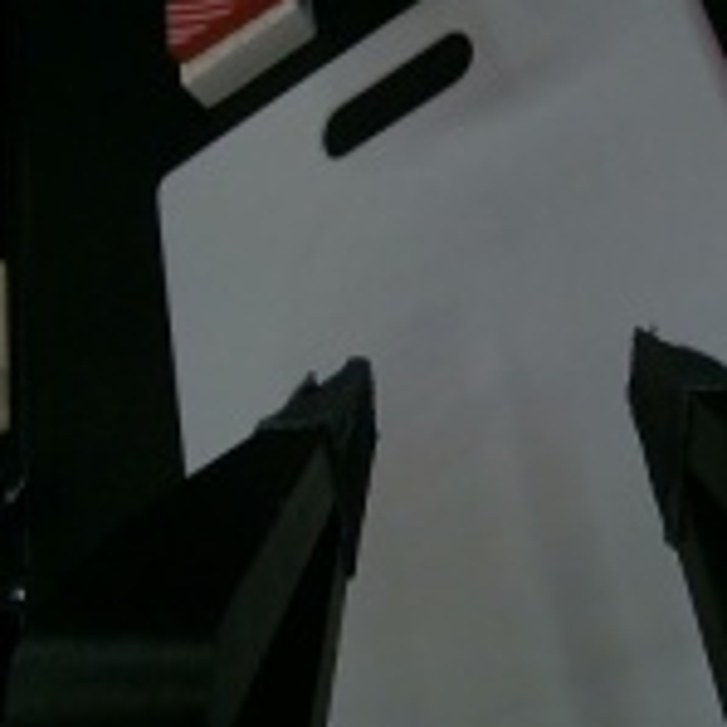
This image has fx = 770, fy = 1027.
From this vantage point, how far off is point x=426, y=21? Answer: Looks like 0.377 m.
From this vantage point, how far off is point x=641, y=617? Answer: Looks like 0.264 m.
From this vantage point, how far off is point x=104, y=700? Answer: Looks like 0.076 m.
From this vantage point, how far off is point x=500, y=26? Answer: Looks like 0.356 m.
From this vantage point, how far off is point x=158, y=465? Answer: Looks like 0.393 m.
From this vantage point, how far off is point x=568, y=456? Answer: Looks like 0.290 m.
